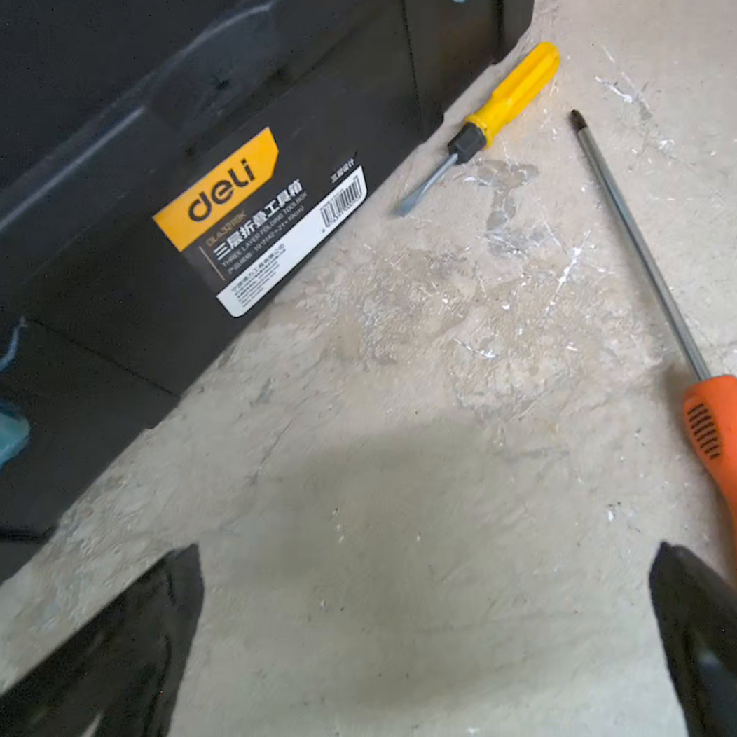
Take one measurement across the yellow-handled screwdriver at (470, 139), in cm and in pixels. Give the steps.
Physical size ≈ 12.6 cm
Edges: (398, 215), (557, 49)
Size in pixels = √((557 - 398)² + (215 - 49)²) = 230 px
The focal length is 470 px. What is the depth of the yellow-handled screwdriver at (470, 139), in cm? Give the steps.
Depth = focal length × physical size / size in pixels = 470 × 12.6 / 230 = 25.7 cm
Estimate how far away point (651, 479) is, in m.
0.175
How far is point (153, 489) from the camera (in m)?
0.197
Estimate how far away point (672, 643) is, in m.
0.089
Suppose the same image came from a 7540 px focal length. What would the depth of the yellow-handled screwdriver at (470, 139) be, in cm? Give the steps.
Depth = focal length × physical size / size in pixels = 7540 × 12.6 / 230 = 413.1 cm
